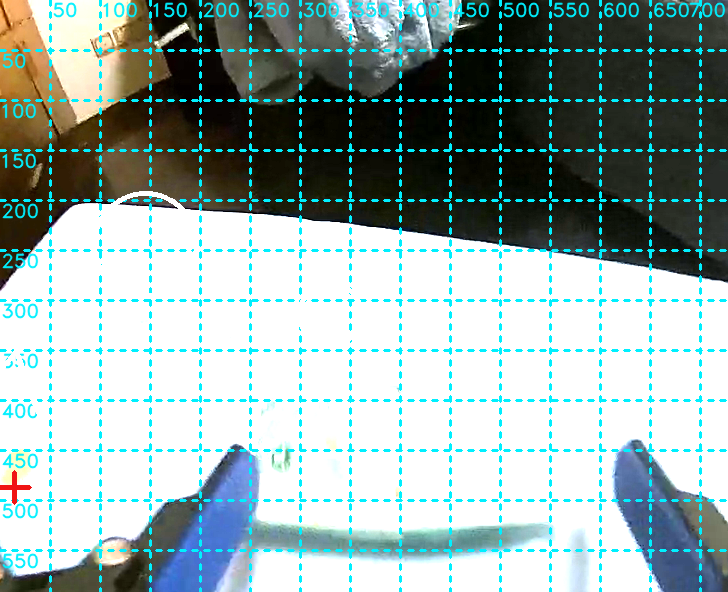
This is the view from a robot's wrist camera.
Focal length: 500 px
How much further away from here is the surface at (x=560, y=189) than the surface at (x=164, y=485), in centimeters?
50.3

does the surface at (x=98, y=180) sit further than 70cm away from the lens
yes

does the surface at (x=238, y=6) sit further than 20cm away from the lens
yes

